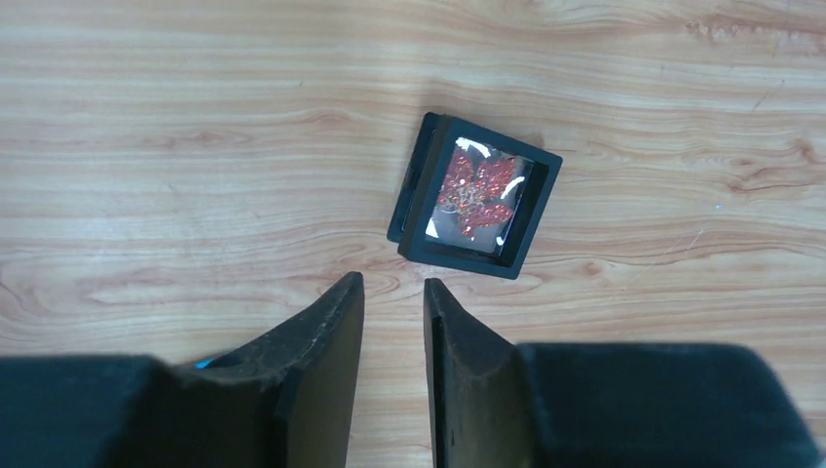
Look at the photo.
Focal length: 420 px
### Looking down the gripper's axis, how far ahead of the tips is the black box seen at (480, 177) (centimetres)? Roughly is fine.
8 cm.

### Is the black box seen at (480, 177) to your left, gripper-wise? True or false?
False.

